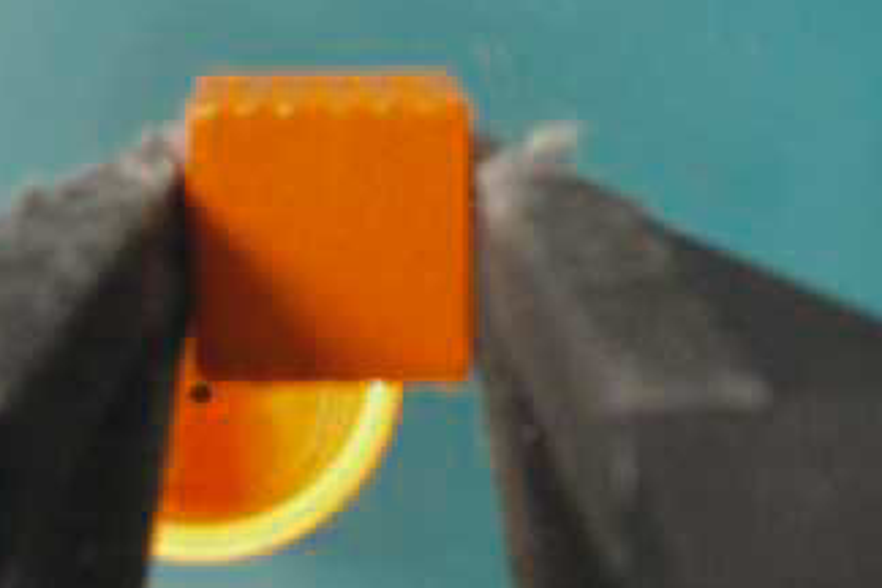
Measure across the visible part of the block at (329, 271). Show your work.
Real size ≈ 2.4 cm
Opposite edges: (329, 74), (329, 379)
Size in the image = 379 - 74 = 305 px
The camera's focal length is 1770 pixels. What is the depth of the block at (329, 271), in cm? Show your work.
Depth = focal length × real size / size in the image = 1770 × 2.4 / 305 = 13.9 cm
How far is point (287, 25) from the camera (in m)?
0.33
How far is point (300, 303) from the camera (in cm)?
13.9
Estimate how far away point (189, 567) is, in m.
0.30
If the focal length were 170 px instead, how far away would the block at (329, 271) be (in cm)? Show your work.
Depth = focal length × real size / size in the image = 170 × 2.4 / 305 = 1.3 cm
